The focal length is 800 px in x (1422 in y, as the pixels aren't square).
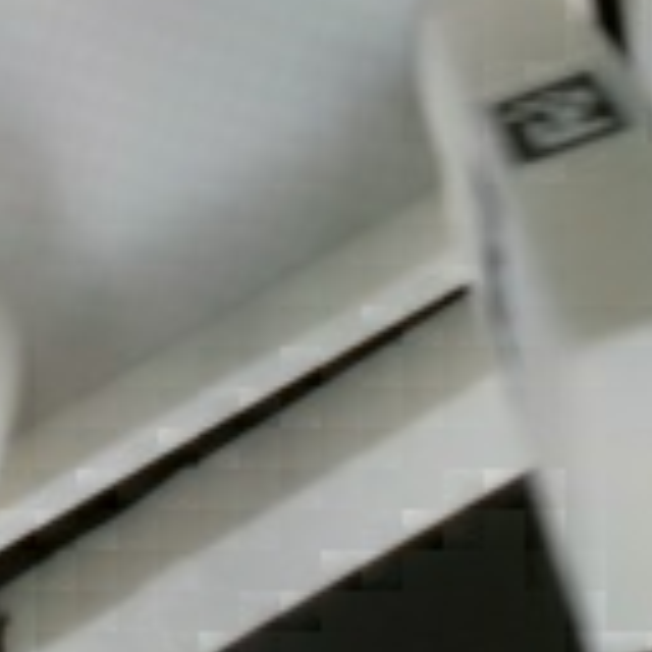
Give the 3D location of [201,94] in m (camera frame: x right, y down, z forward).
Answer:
(-0.036, -0.038, 0.230)

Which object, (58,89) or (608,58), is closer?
(608,58)

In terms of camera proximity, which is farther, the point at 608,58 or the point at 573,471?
the point at 608,58

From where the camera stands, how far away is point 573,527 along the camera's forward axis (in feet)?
0.404

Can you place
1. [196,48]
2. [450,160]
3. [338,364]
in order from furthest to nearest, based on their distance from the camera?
[338,364], [196,48], [450,160]

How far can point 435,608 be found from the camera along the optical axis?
0.278 meters

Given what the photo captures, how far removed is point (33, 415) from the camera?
0.248m

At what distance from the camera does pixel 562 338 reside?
0.370 feet

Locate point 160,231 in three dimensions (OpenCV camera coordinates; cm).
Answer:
(-5.0, -1.6, 23.9)

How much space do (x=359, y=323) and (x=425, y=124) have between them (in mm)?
38

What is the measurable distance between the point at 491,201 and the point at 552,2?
0.050 m

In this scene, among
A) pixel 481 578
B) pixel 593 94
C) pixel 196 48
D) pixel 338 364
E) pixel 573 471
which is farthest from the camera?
pixel 481 578

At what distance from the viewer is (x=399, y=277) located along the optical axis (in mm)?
235

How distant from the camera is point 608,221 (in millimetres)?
126

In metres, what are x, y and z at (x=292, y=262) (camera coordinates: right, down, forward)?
(-0.010, -0.011, 0.244)

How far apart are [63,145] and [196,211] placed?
1.57 inches

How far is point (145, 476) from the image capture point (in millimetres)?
258

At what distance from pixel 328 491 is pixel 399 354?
32mm

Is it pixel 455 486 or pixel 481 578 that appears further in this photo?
pixel 481 578

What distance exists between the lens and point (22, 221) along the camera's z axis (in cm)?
23.5

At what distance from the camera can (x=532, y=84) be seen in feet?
0.537

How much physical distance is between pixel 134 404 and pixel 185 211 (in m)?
0.036
